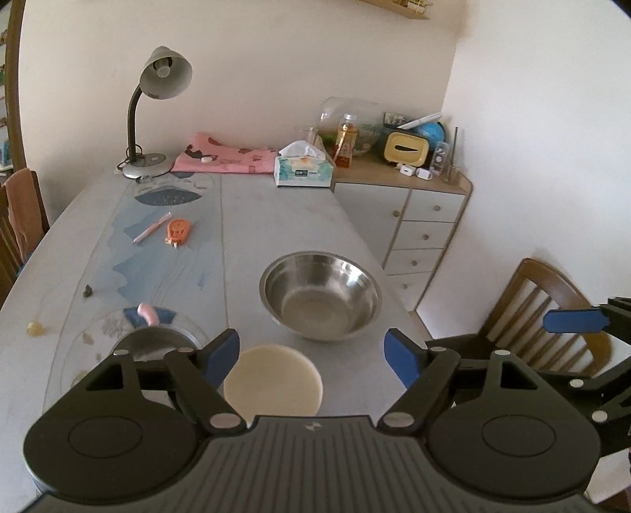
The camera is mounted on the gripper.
For the tissue box at x=307, y=171 versus the large bowl at x=323, y=296 in the camera frame, the vertical direction is up.
the depth move for the large bowl at x=323, y=296 to reach the tissue box at x=307, y=171, relative to the camera, is farther
